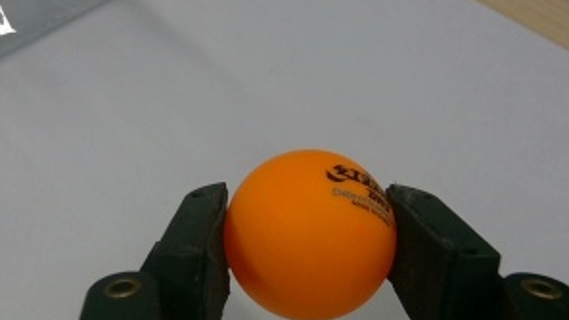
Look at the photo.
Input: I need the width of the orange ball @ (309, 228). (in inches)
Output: About 1.3 inches
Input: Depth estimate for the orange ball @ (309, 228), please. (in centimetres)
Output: About 7.5 centimetres
